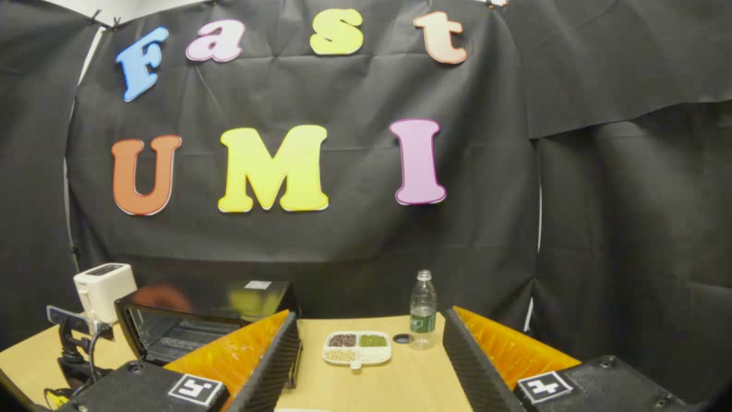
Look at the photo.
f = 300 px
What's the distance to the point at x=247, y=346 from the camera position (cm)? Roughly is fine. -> Close to 11 centimetres.
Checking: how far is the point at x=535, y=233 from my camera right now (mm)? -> Close to 917 millimetres.
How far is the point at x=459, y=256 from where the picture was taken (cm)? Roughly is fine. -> It's roughly 92 centimetres from the lens.
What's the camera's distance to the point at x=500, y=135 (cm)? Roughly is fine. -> Estimated at 94 centimetres.
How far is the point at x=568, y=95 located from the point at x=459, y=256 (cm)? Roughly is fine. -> roughly 70 centimetres
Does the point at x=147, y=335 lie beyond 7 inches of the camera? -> Yes
